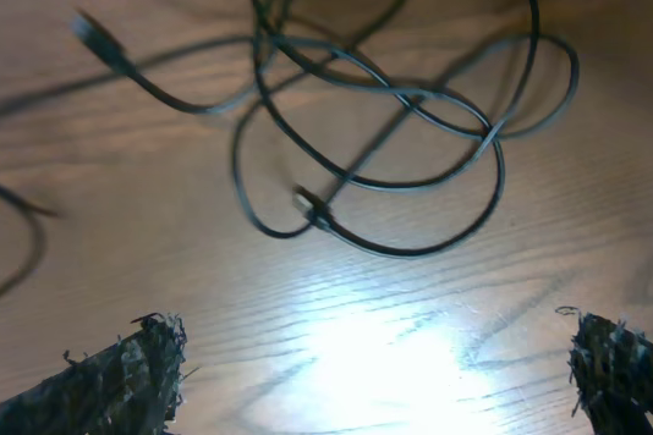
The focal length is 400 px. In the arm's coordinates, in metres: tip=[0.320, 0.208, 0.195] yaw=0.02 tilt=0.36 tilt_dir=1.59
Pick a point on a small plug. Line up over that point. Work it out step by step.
Small plug: pixel (94, 36)
Where the gripper would land: (367, 241)
Gap right in the image: about -0.195 m
Gap up in the image: about 0.148 m
Image right, in the arm's axes = (cos(yaw), sin(yaw)) = (cos(0.02), sin(0.02)) = (1.000, 0.020)
Image up, in the arm's axes = (-sin(yaw), cos(yaw)) = (-0.020, 1.000)
Move = gap right * image right + gap up * image up = -0.195 * (1.000, 0.020) + 0.148 * (-0.020, 1.000) = (-0.198, 0.144) m
Goal = tip + move = (0.320, 0.208) + (-0.198, 0.144) = (0.122, 0.352) m
Distance to move = sqrt((-0.198)^2 + 0.144^2) = 0.245 m
Lined up before the move (within 0.02 m)? 0.245 >= 0.02, so no
